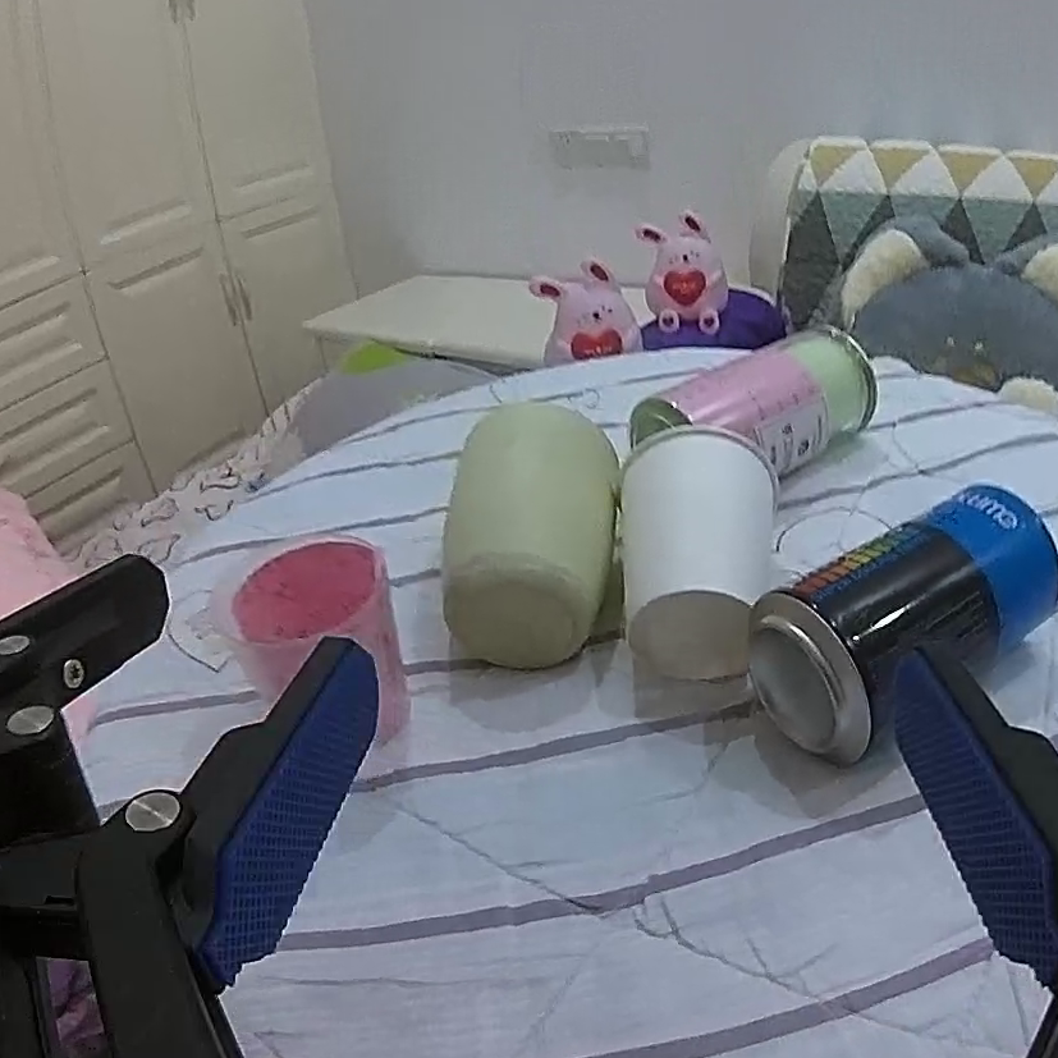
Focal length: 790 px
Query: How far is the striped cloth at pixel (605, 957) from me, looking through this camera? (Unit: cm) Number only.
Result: 19.5
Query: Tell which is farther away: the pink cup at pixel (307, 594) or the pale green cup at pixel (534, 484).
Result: pale green cup
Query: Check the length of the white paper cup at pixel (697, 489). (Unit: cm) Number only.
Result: 10.6
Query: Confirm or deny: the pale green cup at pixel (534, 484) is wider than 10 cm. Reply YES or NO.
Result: NO.
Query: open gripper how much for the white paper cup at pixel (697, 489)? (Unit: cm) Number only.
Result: 5.8
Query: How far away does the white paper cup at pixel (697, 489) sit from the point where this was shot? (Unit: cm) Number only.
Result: 31.7
